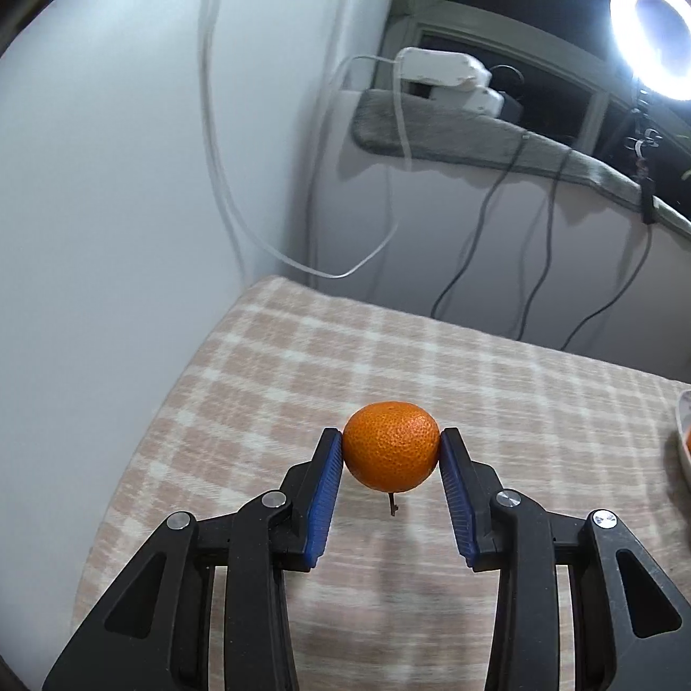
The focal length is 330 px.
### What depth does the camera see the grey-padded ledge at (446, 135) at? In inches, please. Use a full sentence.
The grey-padded ledge at (446, 135) sits 12.9 inches from the camera.

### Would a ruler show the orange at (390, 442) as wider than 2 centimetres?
Yep

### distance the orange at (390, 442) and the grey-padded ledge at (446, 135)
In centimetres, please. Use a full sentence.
Between the orange at (390, 442) and the grey-padded ledge at (446, 135), the distance is 37.2 centimetres.

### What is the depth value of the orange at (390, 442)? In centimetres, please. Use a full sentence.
The depth of the orange at (390, 442) is 10.8 centimetres.

